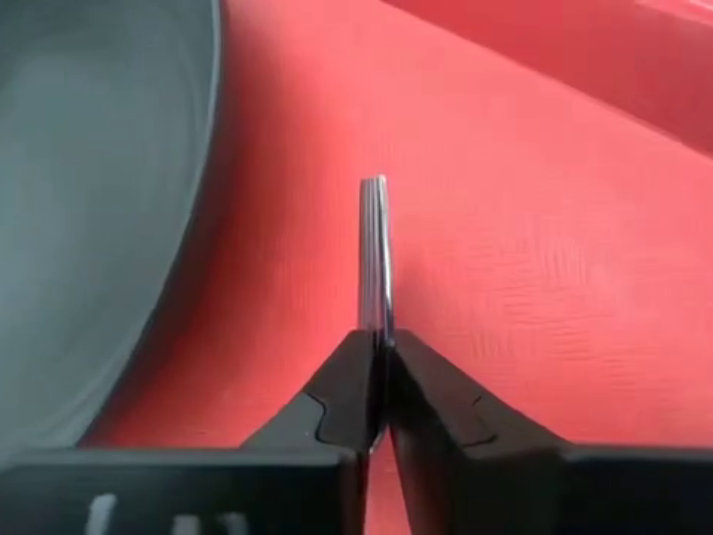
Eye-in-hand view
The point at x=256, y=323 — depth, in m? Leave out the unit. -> 0.134
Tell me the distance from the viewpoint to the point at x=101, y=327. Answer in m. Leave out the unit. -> 0.154
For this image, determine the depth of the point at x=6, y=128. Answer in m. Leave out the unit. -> 0.199
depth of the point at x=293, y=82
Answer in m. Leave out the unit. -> 0.148
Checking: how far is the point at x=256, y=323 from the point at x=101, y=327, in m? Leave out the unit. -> 0.059
